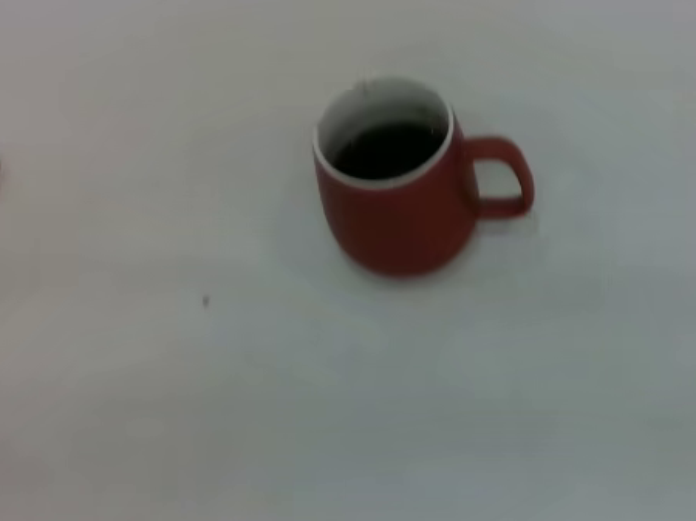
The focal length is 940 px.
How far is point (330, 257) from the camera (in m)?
0.592
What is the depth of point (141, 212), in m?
0.620
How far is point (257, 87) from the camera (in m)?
0.665
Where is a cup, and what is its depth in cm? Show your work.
Location: (395, 207)
Edges: (358, 83), (462, 248)
Size in the image = √((462 - 358)² + (248 - 83)²) = 195 px
Real size ≈ 11.7 cm
Depth = focal length × real size / size in the image = 940 × 11.7 / 195 = 56.4 cm
